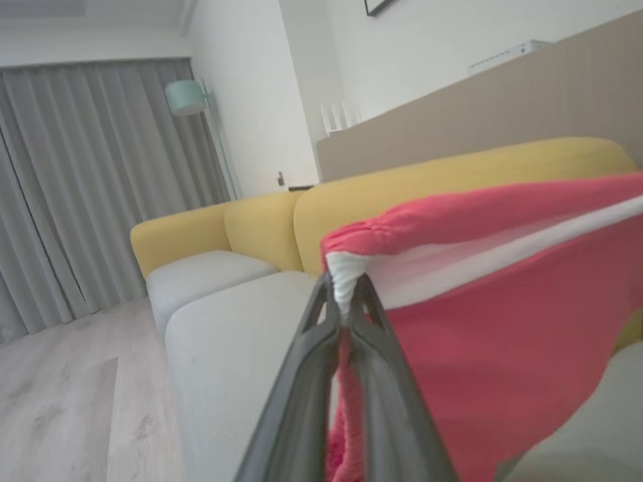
Find the distance between point 175,172 and the camera.
Answer:
3.12 meters
Please tell me the depth of point 316,143 as seen from the camera.
Answer:
1.70 meters
Is point 220,54 further back in the scene than point 244,195? Answer yes or no.
Answer:
no
